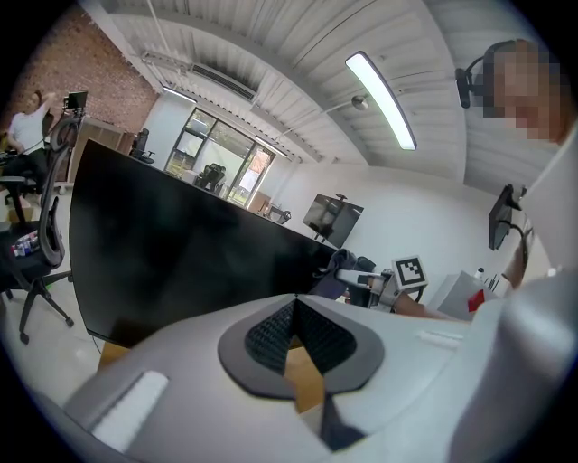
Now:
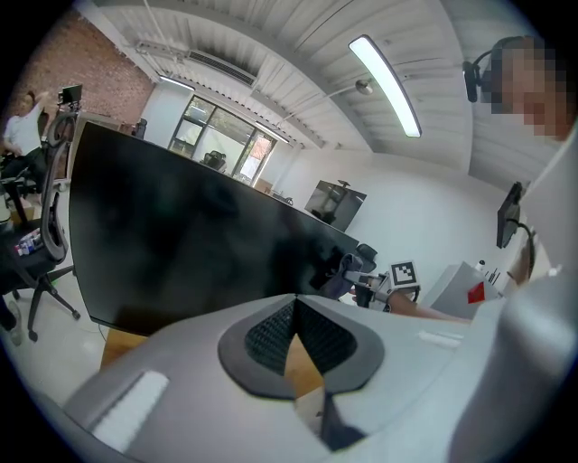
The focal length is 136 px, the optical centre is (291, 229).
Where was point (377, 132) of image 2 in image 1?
[372, 146]
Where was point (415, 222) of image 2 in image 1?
[413, 233]
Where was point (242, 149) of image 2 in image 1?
[241, 162]
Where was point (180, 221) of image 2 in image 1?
[179, 236]
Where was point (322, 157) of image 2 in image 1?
[320, 171]
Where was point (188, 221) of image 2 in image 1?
[187, 236]
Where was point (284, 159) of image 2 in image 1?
[282, 173]
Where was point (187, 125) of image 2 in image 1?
[188, 137]
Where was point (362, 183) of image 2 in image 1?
[359, 195]
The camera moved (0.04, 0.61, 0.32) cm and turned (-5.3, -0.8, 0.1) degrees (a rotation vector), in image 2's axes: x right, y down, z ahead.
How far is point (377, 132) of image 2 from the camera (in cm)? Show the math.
In image 1: (372, 146)
Lens distortion: too large to triangulate
Depth: about 192.2 cm
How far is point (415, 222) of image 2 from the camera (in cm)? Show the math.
In image 1: (413, 233)
Lens distortion: too large to triangulate
Depth: about 152.6 cm
